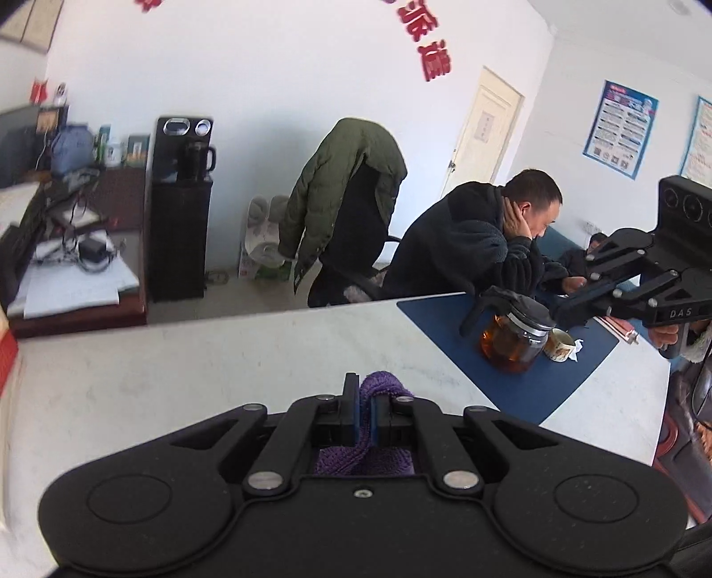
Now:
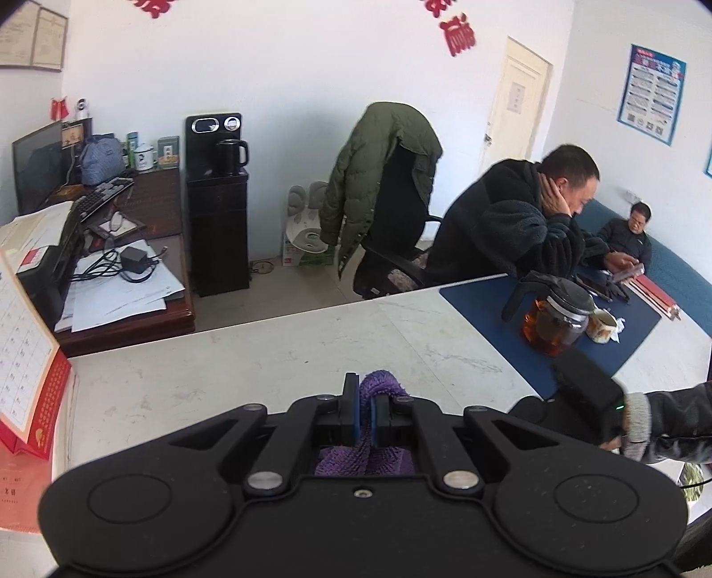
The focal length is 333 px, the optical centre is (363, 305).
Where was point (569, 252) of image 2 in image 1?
[529, 272]
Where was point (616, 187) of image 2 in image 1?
[578, 219]
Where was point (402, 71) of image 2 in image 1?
[375, 91]
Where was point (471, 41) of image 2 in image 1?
[446, 68]
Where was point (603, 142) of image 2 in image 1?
[566, 174]
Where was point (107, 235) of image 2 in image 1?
[68, 224]
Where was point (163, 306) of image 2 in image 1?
[116, 299]
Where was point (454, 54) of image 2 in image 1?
[428, 79]
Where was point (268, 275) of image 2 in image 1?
[222, 286]
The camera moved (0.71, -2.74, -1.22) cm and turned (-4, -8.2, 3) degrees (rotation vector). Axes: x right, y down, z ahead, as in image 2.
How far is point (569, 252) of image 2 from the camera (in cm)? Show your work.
Same point in image 1: (529, 272)
Lens distortion: too large to triangulate
Depth ~ 76.0 cm
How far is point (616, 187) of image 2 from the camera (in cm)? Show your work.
Same point in image 1: (578, 219)
Lens distortion: too large to triangulate
Depth ~ 212.7 cm
